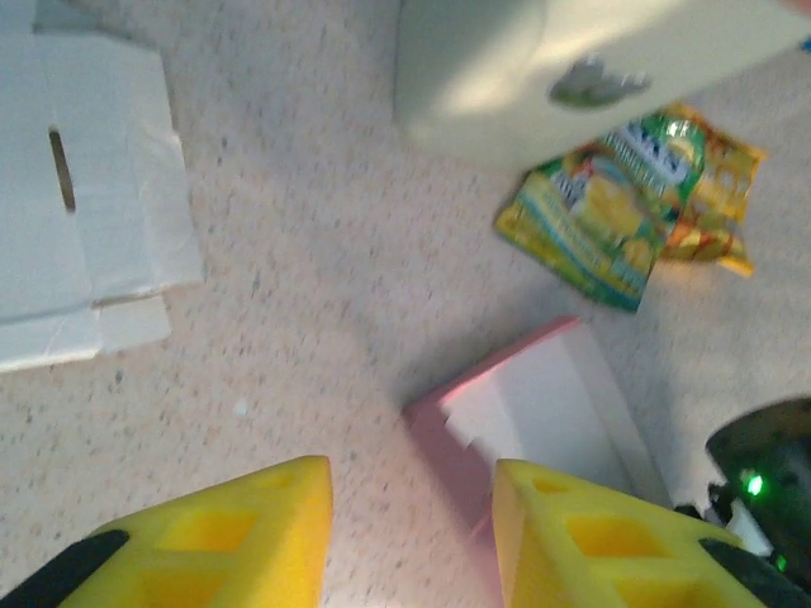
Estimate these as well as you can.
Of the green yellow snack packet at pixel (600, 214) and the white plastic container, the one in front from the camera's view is the white plastic container.
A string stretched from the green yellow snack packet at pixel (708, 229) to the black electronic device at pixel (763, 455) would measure 26.2 cm.
